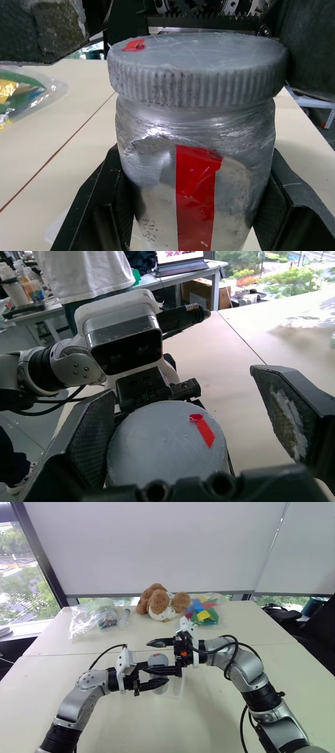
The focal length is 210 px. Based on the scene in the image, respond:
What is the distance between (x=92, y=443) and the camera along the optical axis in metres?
0.074

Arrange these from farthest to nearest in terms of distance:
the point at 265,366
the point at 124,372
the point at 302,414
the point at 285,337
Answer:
the point at 285,337
the point at 124,372
the point at 265,366
the point at 302,414

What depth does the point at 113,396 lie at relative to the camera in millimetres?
98

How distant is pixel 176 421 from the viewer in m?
0.092

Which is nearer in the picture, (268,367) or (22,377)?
(268,367)

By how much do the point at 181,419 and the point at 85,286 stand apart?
0.985 metres

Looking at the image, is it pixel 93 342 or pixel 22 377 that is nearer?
pixel 93 342

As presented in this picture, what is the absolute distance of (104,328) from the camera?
0.111 metres

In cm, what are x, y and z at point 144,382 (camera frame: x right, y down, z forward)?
(-1.4, 0.4, 13.8)

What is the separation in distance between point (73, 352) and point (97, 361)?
0.110 meters

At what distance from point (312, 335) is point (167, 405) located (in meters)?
0.487

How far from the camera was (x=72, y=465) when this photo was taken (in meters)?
0.061

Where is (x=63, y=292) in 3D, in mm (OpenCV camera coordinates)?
(-456, -380, 917)

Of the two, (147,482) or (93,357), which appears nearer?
(147,482)

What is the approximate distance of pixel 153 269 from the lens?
132.1 cm

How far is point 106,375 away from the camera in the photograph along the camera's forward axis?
0.138 metres

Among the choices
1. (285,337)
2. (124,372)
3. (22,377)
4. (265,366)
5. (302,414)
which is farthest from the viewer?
(285,337)

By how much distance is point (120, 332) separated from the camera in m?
0.110

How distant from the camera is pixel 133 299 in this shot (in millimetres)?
115

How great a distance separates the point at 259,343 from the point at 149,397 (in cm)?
39.9

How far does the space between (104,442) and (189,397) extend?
7.3 cm

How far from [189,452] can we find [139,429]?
0.074 ft

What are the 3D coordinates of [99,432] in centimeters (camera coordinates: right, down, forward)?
(-2.6, 2.2, 8.1)
